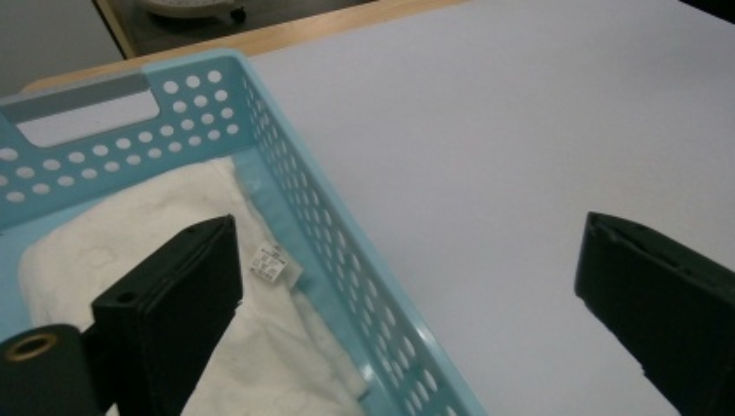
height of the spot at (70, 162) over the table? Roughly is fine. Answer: Approx. 4cm.
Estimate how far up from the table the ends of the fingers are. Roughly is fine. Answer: Approx. 13cm.
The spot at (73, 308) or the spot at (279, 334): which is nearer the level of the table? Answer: The spot at (279, 334).
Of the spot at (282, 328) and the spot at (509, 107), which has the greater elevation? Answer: The spot at (282, 328).
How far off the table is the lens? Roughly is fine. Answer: Approx. 22cm.
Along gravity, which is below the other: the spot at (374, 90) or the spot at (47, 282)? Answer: The spot at (374, 90).
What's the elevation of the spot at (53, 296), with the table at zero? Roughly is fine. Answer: Approx. 5cm.
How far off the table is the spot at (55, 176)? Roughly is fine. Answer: Approx. 3cm.
